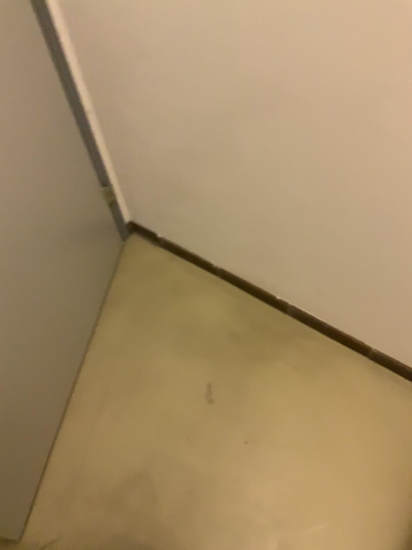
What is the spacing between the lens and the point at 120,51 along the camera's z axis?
1006 millimetres

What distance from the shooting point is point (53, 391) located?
122 centimetres

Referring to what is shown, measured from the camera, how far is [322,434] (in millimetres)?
1205

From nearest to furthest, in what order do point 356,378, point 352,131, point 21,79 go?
1. point 352,131
2. point 21,79
3. point 356,378

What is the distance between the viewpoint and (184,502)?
1144mm

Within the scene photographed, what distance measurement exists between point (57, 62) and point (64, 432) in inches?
37.5

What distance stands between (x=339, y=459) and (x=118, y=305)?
2.58 ft

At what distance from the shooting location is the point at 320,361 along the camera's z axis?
1.32 m

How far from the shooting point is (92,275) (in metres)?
1.40

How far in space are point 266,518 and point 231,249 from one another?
697 mm

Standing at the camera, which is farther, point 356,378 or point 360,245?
point 356,378

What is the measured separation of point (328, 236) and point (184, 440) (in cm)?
65

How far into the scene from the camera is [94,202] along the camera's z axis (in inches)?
54.0

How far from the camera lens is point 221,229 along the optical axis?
51.1 inches

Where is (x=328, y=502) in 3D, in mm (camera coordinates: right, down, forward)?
(297, 562, 1116)

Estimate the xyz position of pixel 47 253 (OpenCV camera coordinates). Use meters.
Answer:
(-0.38, -0.04, 1.12)

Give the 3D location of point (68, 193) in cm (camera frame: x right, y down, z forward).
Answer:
(-35, -20, 120)

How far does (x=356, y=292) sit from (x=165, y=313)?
23.5 inches

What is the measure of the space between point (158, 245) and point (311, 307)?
569mm

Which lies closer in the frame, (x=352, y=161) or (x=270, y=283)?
(x=352, y=161)

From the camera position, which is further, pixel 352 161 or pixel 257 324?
pixel 257 324

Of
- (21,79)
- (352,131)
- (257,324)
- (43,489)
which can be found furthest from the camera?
(257,324)

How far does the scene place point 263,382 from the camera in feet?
4.27
